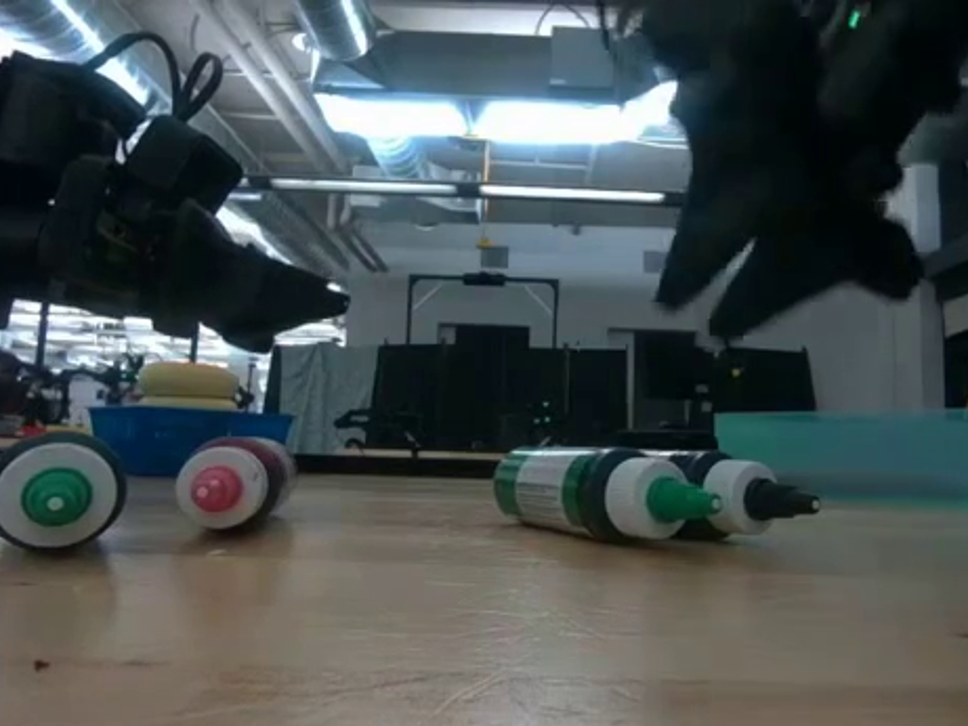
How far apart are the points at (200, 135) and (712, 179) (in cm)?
27.5
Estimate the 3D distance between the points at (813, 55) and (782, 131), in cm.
2.5
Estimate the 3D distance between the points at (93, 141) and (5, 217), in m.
0.062
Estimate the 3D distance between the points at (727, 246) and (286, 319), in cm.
25.0
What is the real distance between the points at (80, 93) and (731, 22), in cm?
35.9
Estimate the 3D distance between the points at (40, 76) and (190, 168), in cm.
9.3
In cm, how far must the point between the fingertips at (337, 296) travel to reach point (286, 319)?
3.8
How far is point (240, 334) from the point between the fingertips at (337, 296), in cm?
6.7
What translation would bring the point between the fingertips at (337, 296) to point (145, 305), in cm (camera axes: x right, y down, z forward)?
-9.7, 0.6, -1.3
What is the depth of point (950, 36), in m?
0.263
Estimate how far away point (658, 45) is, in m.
0.257
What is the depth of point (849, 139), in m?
0.273
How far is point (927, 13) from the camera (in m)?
0.257
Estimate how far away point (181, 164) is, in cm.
36.8
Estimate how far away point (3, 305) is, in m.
0.400
